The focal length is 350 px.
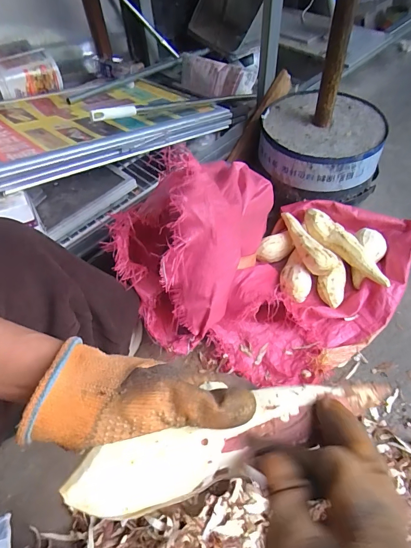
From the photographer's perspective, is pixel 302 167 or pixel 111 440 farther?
pixel 302 167

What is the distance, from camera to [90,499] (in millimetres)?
238

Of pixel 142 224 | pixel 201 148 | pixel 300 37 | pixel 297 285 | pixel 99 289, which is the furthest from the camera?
pixel 300 37

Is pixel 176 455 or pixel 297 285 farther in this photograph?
pixel 297 285

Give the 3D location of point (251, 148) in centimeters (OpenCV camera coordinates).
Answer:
(13.3, -36.7, 103.3)

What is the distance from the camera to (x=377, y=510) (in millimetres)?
195

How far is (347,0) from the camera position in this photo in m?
0.744

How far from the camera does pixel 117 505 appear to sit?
0.782ft

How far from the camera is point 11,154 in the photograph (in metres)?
0.728

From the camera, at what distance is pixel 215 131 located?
3.361 ft

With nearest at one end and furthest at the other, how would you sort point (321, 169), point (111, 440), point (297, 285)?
1. point (111, 440)
2. point (297, 285)
3. point (321, 169)

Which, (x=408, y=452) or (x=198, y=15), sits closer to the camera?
(x=408, y=452)

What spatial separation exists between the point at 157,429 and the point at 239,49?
137.3 cm

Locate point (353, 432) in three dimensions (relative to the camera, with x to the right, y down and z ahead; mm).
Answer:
(104, 111, 247)

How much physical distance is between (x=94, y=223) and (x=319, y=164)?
583 millimetres

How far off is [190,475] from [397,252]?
32.71 inches

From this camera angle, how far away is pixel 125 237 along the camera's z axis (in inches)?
26.05

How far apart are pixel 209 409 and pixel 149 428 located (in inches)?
1.79

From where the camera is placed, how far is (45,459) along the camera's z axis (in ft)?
2.310

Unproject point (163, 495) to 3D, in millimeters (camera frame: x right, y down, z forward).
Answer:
(-30, 154, 245)

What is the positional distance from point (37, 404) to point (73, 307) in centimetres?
18.2

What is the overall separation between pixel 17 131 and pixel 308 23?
124.0 cm

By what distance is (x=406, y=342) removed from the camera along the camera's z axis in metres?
0.811
